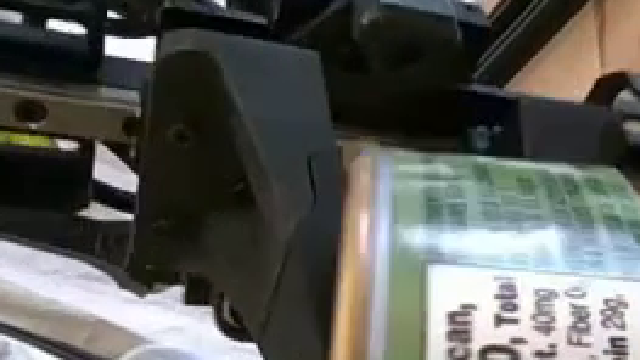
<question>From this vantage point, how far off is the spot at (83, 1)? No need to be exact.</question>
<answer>15 cm</answer>
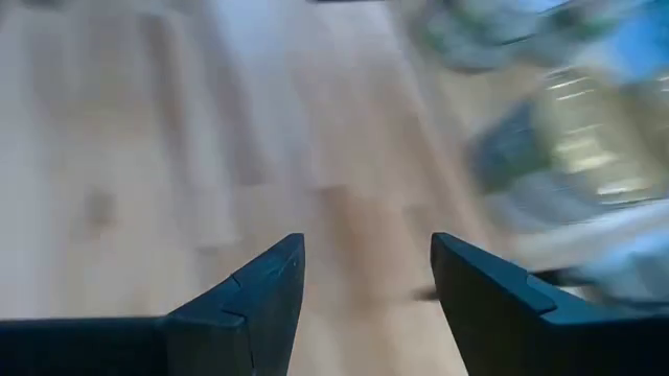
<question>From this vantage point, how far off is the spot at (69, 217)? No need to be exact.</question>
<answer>29 cm</answer>
